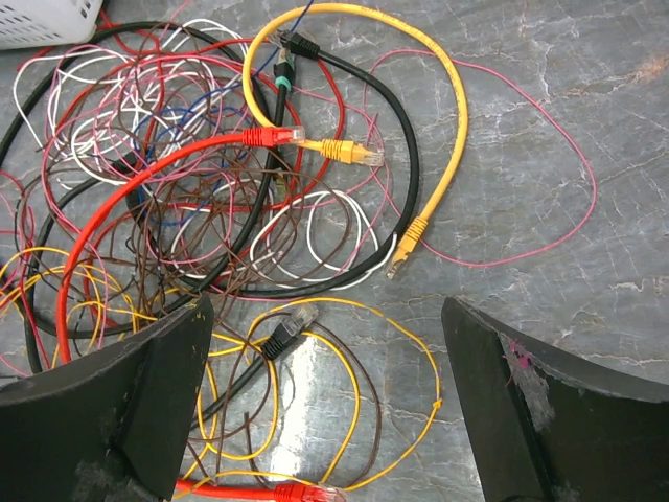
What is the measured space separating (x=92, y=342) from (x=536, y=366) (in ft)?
1.042

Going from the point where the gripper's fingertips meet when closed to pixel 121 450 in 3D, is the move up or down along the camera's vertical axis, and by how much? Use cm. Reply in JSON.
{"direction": "down", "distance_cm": 2.1}

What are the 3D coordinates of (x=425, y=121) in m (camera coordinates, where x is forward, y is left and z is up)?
(0.285, -0.065, 0.091)

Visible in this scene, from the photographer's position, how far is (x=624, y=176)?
24.2 cm

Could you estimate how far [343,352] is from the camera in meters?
0.259

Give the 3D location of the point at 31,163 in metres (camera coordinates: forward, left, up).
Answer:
(0.380, 0.283, 0.083)

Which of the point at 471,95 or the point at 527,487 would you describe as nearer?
the point at 527,487

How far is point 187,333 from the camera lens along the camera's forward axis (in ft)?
0.408

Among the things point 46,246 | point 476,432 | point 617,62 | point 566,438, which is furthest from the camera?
point 46,246

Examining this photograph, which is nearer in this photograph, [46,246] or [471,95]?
[471,95]

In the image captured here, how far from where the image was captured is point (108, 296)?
1.030ft

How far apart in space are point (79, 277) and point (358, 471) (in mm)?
261

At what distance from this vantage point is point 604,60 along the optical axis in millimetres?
263

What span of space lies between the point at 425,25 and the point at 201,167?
0.203 metres

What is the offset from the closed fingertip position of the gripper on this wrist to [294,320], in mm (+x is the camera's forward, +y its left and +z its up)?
(112, 23, -23)

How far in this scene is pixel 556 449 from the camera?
0.076 meters

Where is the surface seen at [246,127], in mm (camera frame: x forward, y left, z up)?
(321, 68, 98)

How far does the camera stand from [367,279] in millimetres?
267

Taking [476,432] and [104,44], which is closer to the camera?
[476,432]

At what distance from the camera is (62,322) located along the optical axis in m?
0.279

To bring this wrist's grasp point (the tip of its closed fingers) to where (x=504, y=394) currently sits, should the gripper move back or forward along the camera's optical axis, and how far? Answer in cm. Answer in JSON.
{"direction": "back", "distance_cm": 5.1}

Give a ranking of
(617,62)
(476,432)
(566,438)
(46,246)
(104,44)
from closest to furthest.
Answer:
(566,438) → (476,432) → (617,62) → (46,246) → (104,44)

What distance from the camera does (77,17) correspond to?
366 mm

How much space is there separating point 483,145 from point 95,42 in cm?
38.0

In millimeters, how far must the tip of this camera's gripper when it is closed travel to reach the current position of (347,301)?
118

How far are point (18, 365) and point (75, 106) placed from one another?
236 mm

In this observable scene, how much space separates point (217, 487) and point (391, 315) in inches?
6.08
